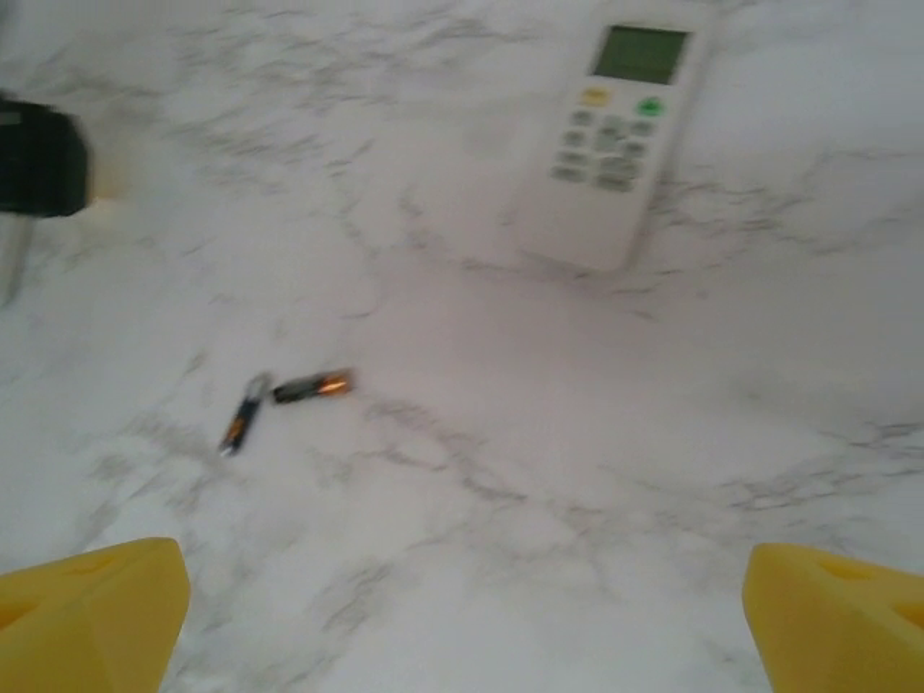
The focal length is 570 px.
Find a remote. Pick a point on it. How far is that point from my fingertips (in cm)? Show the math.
Where the fingertips would meet: at (465, 570), depth ≈ 9.3 cm
Remote: at (643, 51), depth ≈ 25.5 cm
Ahead = object depth - fingertip depth = 25.5 - 9.3 = 16.2 cm
Right of the fingertips ≈ 8.1 cm
Down from the fingertips ≈ -17.2 cm
Distance = √(ahead² + right² + down²) = √(16.2² + 8.1² + (-17.2)²) = 25.0 cm
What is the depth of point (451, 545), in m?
0.252
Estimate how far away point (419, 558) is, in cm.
25.5
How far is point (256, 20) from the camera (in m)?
0.370
